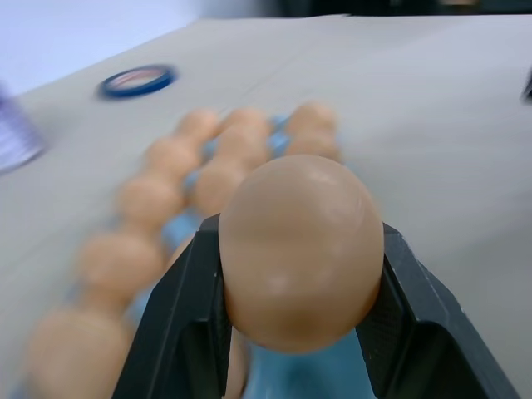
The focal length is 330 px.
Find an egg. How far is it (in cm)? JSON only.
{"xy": [302, 234], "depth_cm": 6.6}
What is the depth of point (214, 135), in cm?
29.6
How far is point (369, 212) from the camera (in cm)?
7.2
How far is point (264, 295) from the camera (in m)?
0.07
